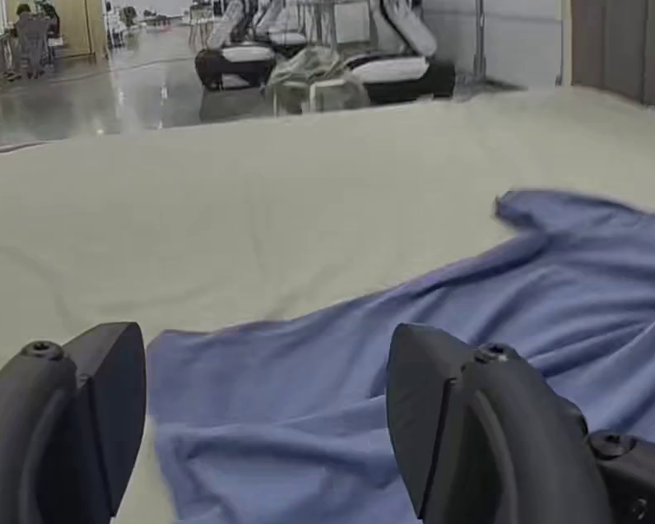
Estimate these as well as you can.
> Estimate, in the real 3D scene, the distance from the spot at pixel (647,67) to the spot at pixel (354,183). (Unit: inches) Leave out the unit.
37.0
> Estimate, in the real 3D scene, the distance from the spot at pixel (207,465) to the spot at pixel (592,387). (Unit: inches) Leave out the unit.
11.6
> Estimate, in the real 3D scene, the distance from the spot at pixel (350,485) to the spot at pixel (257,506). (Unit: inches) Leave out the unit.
2.4
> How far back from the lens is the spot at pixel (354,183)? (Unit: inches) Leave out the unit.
30.0
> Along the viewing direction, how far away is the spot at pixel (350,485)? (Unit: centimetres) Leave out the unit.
29.9
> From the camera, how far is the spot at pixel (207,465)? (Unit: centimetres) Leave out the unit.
30.6
